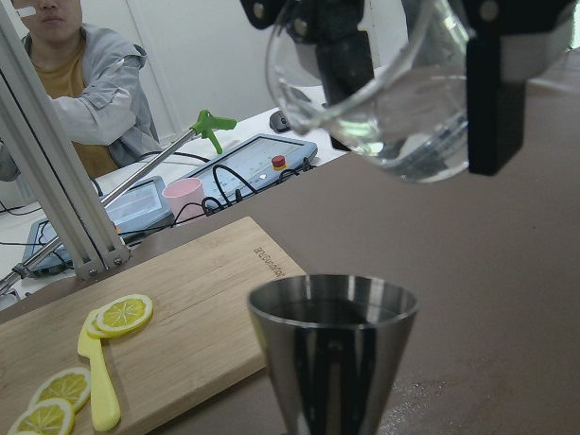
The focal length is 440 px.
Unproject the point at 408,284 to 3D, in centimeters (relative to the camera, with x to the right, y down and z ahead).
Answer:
(12.0, 6.8, 44.4)

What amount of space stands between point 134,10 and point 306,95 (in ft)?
7.97

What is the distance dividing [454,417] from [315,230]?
29.4 centimetres

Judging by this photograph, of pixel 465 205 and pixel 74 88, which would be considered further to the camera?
pixel 74 88

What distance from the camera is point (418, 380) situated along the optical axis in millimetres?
348

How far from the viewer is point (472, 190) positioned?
564mm

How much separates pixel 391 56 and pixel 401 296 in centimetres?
7.5

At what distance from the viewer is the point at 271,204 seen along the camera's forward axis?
2.123 feet

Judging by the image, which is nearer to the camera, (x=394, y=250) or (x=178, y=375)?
(x=178, y=375)

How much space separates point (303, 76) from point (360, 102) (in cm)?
3.8

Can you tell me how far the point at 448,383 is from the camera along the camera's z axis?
1.115 feet

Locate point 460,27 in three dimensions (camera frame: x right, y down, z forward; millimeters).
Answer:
(40, -45, 104)

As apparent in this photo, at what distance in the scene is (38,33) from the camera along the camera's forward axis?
44.19 inches

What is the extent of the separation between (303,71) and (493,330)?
0.32 m

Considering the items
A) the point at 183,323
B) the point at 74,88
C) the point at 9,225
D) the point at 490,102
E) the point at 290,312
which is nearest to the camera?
the point at 490,102

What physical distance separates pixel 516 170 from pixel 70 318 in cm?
58.0

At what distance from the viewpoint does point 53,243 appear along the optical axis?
798mm

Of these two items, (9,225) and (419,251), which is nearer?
(419,251)

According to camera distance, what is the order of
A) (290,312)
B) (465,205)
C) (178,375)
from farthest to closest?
1. (465,205)
2. (178,375)
3. (290,312)

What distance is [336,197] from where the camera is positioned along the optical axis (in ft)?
2.05

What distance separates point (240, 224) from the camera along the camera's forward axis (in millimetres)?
587

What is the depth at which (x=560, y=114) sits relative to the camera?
2.284 ft

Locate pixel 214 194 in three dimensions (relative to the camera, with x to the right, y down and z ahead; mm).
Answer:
(-154, -47, 899)
